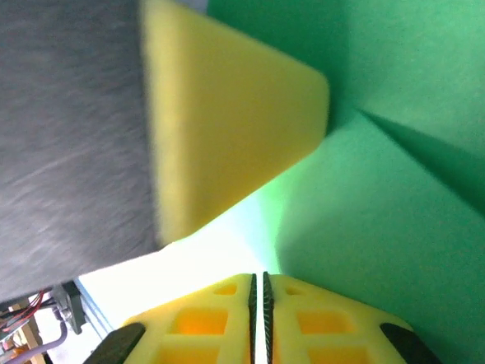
fingers-to-yellow block @ (239,110) vertical offset, gripper frame:
5.9 centimetres up
the yellow block @ (239,110) lateral displacement relative to the gripper:
0.4 centimetres to the left
